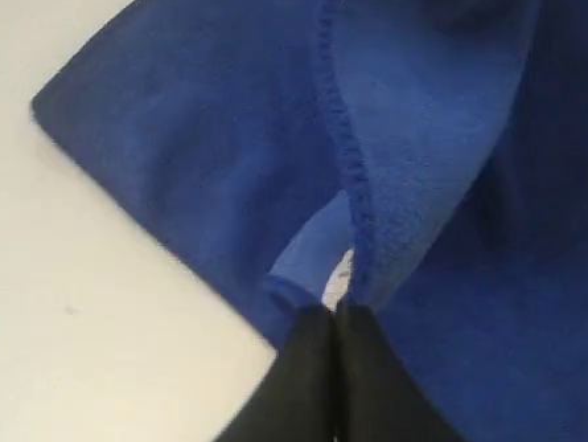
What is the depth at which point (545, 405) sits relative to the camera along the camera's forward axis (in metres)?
0.287

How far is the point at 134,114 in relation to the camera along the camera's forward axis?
32.0 centimetres

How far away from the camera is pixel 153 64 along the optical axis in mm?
325

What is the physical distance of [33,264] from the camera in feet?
1.070

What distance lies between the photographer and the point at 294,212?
31.3cm

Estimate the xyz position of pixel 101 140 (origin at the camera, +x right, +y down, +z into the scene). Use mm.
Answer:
(-93, -39, 320)

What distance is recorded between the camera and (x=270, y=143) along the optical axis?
317 millimetres

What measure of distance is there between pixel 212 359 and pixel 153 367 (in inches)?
1.09

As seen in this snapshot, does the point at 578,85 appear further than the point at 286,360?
Yes

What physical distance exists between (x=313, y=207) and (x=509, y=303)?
101 mm

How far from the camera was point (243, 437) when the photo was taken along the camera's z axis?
0.077 meters

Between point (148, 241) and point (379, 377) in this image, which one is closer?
point (379, 377)

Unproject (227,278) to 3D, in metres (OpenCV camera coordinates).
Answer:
(-0.031, 0.027, 0.310)

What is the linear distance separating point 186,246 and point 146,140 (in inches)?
2.18

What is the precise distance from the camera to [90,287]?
323 millimetres

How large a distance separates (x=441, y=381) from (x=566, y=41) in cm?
17.3

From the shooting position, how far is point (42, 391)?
1.049 ft

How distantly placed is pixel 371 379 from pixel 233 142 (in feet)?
0.784

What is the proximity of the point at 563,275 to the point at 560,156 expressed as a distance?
57 millimetres

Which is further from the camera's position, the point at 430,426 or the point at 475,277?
the point at 475,277

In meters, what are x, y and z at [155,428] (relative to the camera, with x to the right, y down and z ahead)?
(-0.064, 0.096, 0.315)
